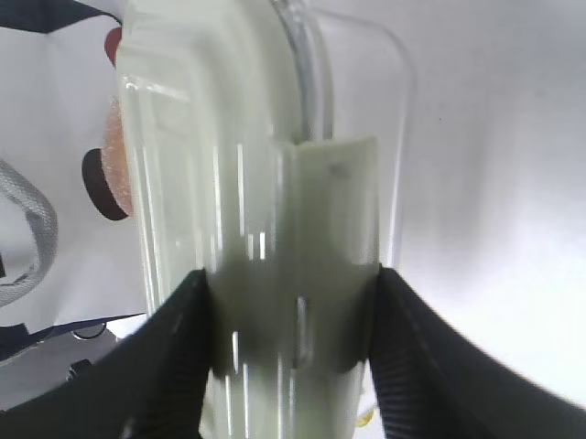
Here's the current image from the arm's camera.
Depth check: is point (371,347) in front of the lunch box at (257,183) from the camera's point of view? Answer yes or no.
no
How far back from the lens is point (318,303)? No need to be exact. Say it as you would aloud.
ninety-one millimetres
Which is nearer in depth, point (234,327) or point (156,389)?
point (156,389)
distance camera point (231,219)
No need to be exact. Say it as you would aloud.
ninety-five millimetres
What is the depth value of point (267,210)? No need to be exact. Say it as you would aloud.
eighty-seven millimetres
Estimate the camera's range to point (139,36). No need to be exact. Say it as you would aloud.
one hundred nineteen millimetres
